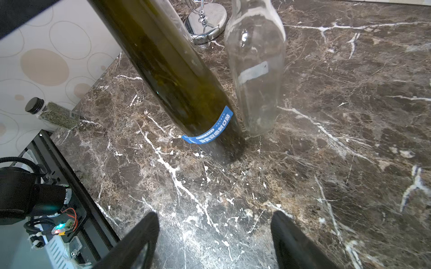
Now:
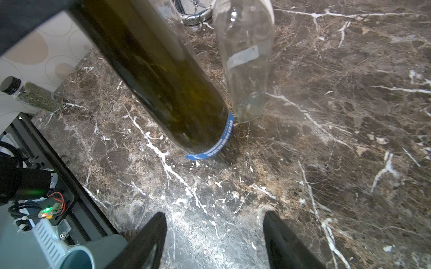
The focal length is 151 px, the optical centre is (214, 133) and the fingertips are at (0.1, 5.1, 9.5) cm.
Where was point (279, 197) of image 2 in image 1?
[296, 215]
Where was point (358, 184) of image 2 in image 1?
[384, 202]
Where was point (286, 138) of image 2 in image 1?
[300, 152]
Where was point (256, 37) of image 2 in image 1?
[267, 54]
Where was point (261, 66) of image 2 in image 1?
[272, 80]
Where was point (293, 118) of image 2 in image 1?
[306, 131]
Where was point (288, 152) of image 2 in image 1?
[303, 167]
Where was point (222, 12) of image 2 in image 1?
[234, 31]
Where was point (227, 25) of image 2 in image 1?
[239, 43]
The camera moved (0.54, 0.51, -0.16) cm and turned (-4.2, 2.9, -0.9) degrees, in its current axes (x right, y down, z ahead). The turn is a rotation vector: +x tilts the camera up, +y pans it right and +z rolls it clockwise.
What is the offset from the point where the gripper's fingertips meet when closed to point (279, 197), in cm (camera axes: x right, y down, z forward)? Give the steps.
Same point in image 1: (296, 215)
Lens distortion: small
With the camera's turn undone = (296, 215) rotated by (4.2, -2.9, 0.9) degrees = (283, 201)
Disparity in x = 283 - 279 = 4 px, too small to triangulate
Depth: about 25.5 cm
Right of the camera: about 11.0 cm
Down from the camera: about 10.0 cm
Offset = (right, down, depth) - fingertips = (11.0, 10.0, 25.5) - (0.1, 5.1, 9.5) = (10.9, 4.9, 16.0) cm
Between the fingers? no
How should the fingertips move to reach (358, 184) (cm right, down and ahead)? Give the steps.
Same point in image 1: (384, 202)
Lens distortion: small
With the camera's turn undone = (384, 202) rotated by (4.2, -2.9, 0.9) degrees = (362, 188)
Disparity in x = 362 - 358 = 4 px, too small to triangulate
Depth: about 23.7 cm
Right of the camera: about 22.6 cm
Down from the camera: about 7.4 cm
Offset = (right, down, depth) - fingertips = (22.6, 7.4, 23.7) - (0.1, 5.1, 9.5) = (22.5, 2.3, 14.2) cm
Between the fingers? no
